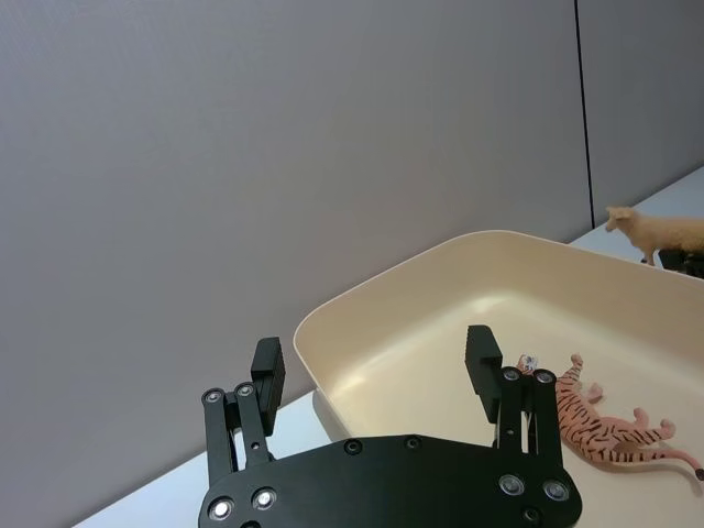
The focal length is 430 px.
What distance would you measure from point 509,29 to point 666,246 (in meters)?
0.258

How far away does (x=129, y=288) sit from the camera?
0.333 meters

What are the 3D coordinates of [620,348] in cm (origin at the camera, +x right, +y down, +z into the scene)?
(22.2, 6.8, 35.3)

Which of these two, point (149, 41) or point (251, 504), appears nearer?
point (251, 504)

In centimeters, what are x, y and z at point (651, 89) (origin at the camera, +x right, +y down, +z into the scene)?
(39.4, -23.1, 56.1)

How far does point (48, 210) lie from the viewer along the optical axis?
0.296 m

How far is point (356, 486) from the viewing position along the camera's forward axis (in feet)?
0.371

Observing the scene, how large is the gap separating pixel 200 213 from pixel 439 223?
24.1 centimetres

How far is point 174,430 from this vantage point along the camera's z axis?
0.383 m

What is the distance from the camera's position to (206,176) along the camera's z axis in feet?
1.107

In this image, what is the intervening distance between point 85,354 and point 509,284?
389 mm

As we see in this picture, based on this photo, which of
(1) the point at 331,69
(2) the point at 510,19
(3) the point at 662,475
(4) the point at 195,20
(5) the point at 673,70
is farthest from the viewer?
(5) the point at 673,70

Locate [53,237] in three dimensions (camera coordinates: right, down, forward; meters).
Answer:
(-0.209, -0.020, 0.300)

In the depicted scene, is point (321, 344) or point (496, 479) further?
point (321, 344)

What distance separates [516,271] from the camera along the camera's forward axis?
0.433m

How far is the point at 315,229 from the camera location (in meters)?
0.393

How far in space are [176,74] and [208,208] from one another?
99 millimetres

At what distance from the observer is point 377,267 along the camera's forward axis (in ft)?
1.430

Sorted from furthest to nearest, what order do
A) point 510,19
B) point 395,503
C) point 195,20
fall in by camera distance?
point 510,19 > point 195,20 > point 395,503

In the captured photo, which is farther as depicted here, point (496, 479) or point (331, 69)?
point (331, 69)

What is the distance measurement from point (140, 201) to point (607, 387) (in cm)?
38.2

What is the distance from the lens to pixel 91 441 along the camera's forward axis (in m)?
0.351

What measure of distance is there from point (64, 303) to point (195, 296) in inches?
3.64
